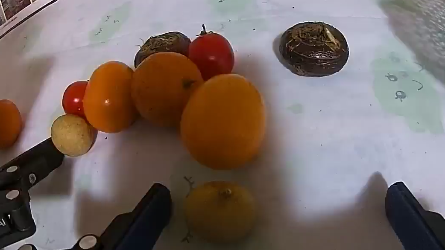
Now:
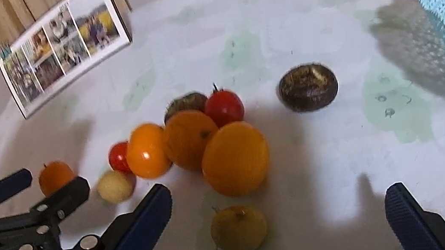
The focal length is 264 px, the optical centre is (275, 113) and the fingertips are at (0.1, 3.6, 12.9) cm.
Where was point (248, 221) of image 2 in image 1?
[234, 203]
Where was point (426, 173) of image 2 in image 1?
[435, 170]
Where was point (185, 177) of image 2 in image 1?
[154, 134]
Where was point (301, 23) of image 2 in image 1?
out of view
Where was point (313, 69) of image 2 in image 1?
[326, 29]
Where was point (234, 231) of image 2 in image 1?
[216, 214]
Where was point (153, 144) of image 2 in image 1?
[118, 88]
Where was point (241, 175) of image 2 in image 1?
[233, 144]
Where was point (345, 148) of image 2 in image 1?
[351, 127]
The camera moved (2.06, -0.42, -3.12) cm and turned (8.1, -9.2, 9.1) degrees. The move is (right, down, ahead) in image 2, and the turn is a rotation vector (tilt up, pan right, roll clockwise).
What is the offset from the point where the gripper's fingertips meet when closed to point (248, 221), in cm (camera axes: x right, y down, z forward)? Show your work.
Same point in image 1: (234, 203)
Lens distortion: small
With the camera's turn undone = (234, 203) rotated by (-8.1, 9.2, -9.1) degrees = (294, 248)
Shift in x = 294 − 248 = 46 px
Pixels from centre = 294 − 275 = 19 px
Depth = (focal length × move right − pixels from centre × move ahead) ÷ shift = (264 × 2.06 − 19 × (-3.12)) ÷ 46 = (543.84 − (-59.28)) ÷ 46 = 603.12 ÷ 46 = 13.1 cm
Right of the camera ≈ -1.5 cm
Down from the camera ≈ 5.7 cm
Offset = (right, down, depth) − fingertips = (-1.5, 5.7, 13.1) − (0.1, 3.6, 12.9) = (-1.6, 2.1, 0.2) cm
Would the fingertips close on that exact spot? no
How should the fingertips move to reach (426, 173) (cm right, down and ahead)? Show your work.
Same point in image 1: (435, 170)
Lens distortion: large, but it has little effect on this depth
With the camera's turn undone = (435, 170) rotated by (-8.1, 9.2, -9.1) degrees = (520, 186)
Shift in x = 520 − 426 = 94 px
Pixels from centre = 520 − 275 = 245 px
Depth = (focal length × move right − pixels from centre × move ahead) ÷ shift = (264 × 2.06 − 245 × (-3.12)) ÷ 94 = (543.84 − (-764.4)) ÷ 94 = 1308.24 ÷ 94 = 13.9 cm
Right of the camera ≈ 9.3 cm
Down from the camera ≈ 3.7 cm
Offset = (right, down, depth) − fingertips = (9.3, 3.7, 13.9) − (0.1, 3.6, 12.9) = (9.2, 0.1, 1.0) cm
Would the fingertips close on that exact spot? no
